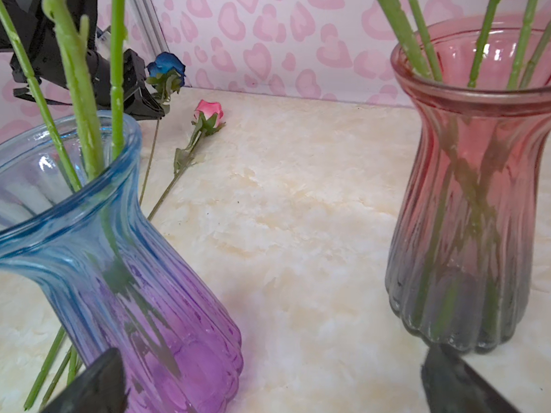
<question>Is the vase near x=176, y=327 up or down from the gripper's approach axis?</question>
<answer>Down.</answer>
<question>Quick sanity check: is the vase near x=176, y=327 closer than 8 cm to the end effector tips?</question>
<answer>No.</answer>
